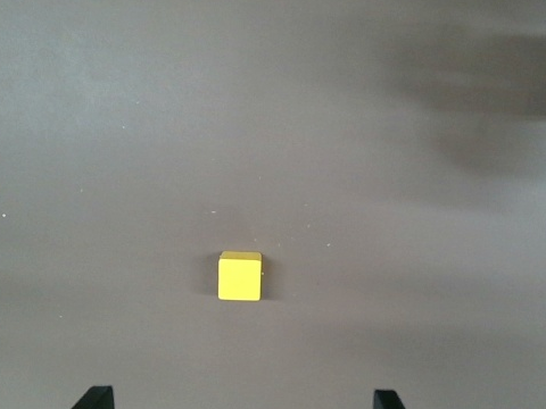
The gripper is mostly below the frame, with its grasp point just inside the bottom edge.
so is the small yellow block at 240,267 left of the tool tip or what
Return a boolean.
True
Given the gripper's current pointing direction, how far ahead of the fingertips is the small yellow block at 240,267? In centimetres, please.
35.5 centimetres.
